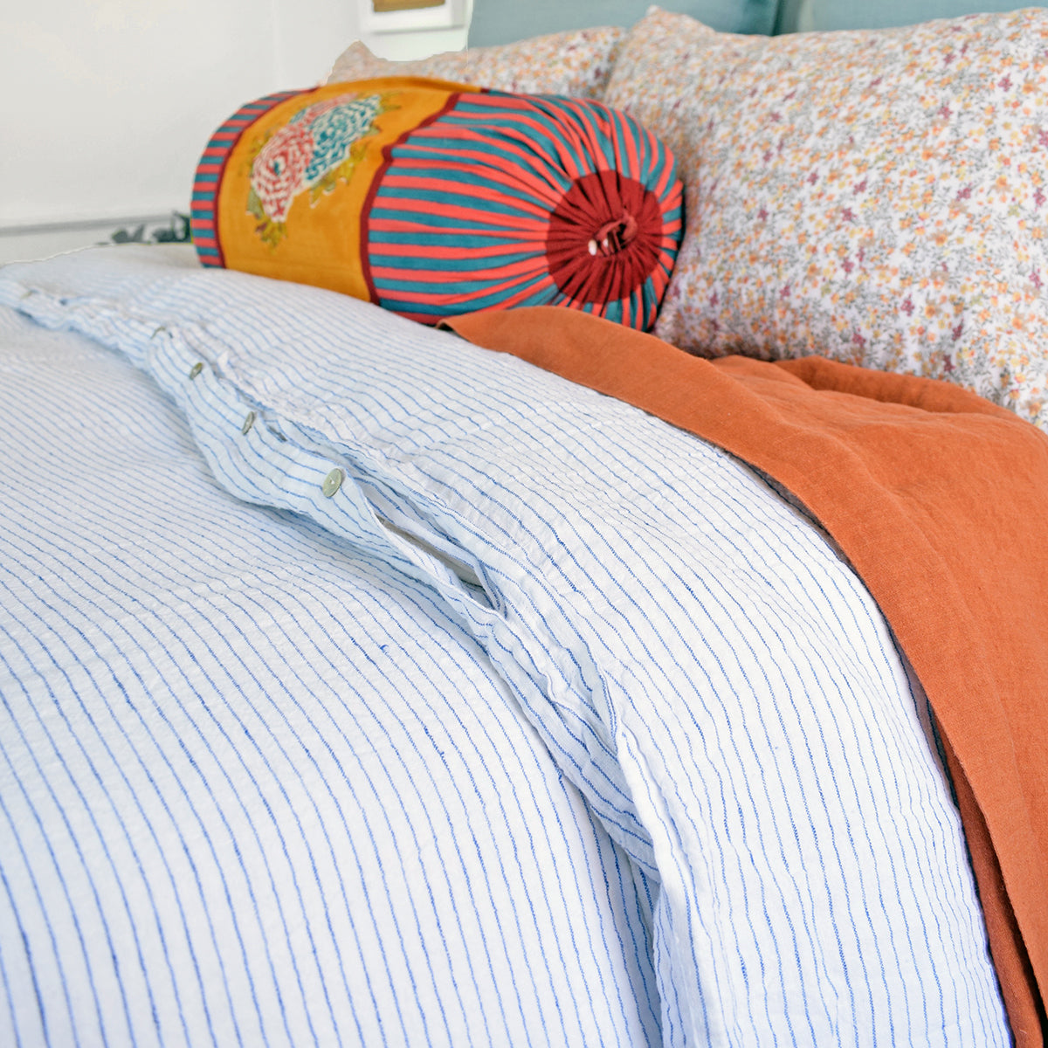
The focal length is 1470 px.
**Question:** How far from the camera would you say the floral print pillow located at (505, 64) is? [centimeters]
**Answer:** Around 168 cm

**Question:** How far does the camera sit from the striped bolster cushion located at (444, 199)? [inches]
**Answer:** Around 53 in

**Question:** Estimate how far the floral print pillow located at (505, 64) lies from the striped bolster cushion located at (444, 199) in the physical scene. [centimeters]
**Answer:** Around 41 cm

